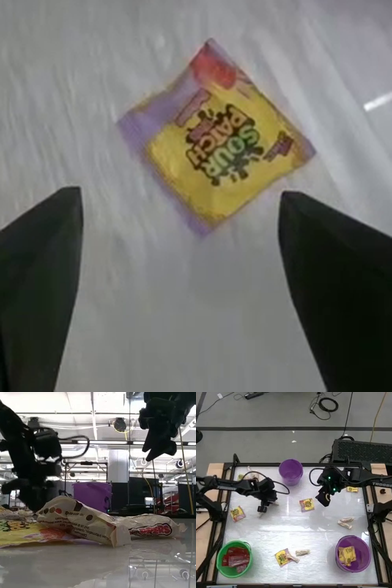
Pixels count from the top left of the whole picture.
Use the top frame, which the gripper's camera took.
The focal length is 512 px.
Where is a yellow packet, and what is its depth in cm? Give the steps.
Position in the image: (224, 144)
Edge pixels: (166, 88), (259, 194)
Size in the image = √((259 - 166)² + (194 - 88)²) = 141 px
True size ≈ 7.7 cm
Distance = focal length × true size / size in the image = 512 × 7.7 / 141 = 28.0 cm
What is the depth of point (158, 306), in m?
0.267
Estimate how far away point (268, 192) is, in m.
0.263
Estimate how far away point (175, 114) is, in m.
0.280
